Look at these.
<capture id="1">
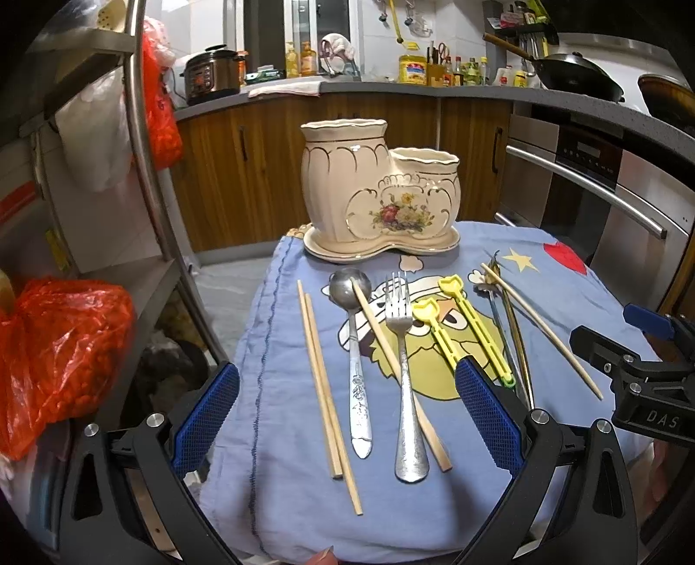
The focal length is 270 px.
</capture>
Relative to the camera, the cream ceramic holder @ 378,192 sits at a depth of 23.8 cm.
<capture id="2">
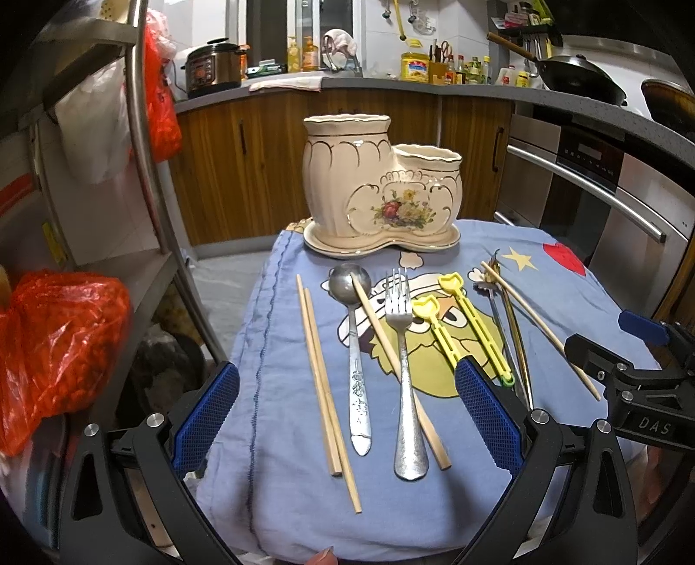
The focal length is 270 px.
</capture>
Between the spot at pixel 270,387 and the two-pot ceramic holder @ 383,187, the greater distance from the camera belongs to the two-pot ceramic holder @ 383,187.
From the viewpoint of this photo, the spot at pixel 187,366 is 56.7 cm away.
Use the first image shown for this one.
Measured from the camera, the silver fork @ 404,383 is 17.4 cm away.
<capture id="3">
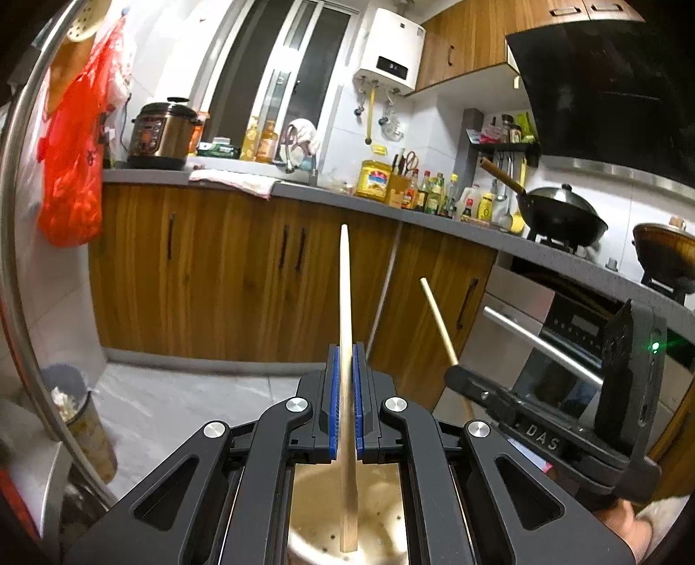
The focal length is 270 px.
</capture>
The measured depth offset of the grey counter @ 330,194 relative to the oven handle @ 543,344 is 44.7 cm.
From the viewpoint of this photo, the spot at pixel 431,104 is 122.3 cm away.
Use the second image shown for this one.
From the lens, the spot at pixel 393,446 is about 14.1 cm away.
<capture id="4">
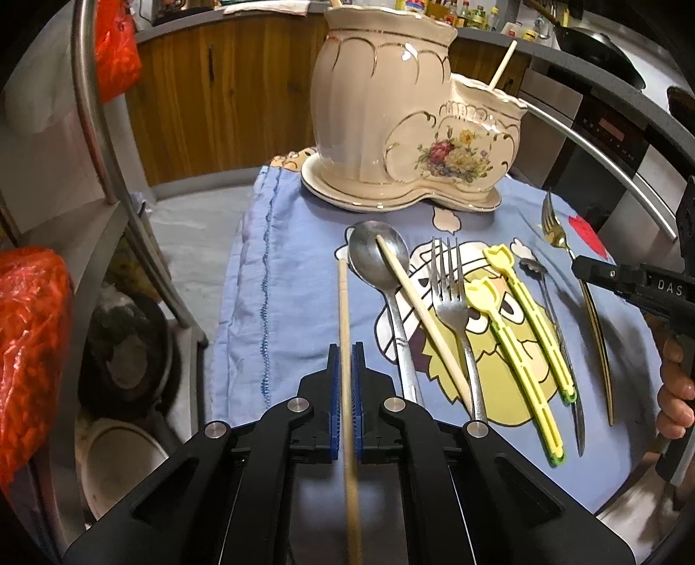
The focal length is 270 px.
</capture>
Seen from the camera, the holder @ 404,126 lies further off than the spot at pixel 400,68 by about 2.6 cm.
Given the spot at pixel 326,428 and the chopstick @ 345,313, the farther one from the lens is the chopstick @ 345,313.
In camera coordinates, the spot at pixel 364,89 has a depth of 11.6 cm.
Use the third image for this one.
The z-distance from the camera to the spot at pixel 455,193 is 128.5 cm.
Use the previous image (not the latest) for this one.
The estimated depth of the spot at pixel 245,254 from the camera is 86.3 cm.
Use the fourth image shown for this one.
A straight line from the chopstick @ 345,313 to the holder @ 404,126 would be 11.2 cm long.
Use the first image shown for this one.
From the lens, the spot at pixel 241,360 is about 19.7 cm away.
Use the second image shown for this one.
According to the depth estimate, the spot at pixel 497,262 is 29.3 cm from the camera.
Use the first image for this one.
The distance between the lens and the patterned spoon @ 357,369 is 18.8 cm.
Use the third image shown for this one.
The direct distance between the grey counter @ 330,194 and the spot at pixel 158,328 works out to 81.7 cm.
